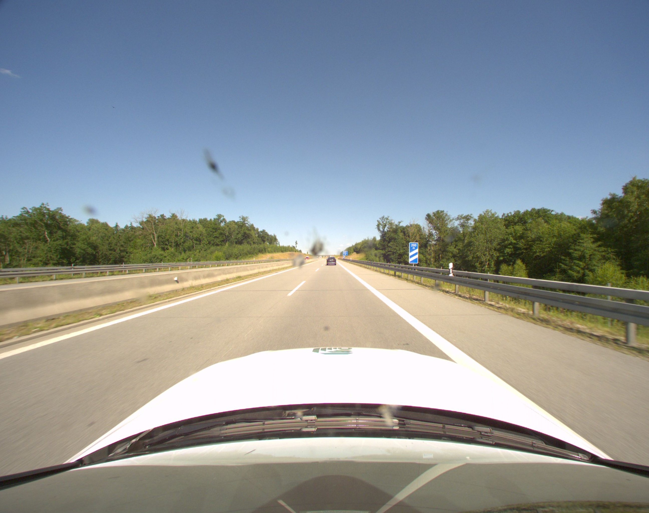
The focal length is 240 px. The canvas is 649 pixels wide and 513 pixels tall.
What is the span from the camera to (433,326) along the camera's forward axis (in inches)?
206

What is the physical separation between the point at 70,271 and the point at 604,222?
6359 cm

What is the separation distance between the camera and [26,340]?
15.8 ft

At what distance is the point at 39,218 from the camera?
2558 inches

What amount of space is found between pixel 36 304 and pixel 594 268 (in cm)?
4030

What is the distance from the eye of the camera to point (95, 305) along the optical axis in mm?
7212

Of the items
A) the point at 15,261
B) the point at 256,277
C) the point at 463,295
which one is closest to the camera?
the point at 463,295

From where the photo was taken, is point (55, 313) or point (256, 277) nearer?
point (55, 313)

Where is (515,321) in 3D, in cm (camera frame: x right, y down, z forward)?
(431, 150, 561)

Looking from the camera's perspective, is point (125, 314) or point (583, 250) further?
point (583, 250)

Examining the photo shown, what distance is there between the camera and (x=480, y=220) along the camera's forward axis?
224 ft

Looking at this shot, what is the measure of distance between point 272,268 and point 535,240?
59.7m

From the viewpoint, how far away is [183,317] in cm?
633

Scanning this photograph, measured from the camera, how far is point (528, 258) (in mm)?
55889

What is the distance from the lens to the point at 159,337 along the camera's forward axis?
479cm

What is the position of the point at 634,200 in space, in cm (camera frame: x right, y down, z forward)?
(4171, -734, 3318)

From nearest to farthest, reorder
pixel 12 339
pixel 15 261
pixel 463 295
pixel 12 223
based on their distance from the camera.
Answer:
pixel 12 339
pixel 463 295
pixel 12 223
pixel 15 261

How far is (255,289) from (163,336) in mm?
7089

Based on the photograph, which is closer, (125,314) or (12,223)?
(125,314)

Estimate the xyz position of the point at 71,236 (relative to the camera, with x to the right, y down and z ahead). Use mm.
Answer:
(-76916, -5338, 72504)

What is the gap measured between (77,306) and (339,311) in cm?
729

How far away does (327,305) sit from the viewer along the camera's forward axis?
25.1 feet

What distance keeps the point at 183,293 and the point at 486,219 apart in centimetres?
7560
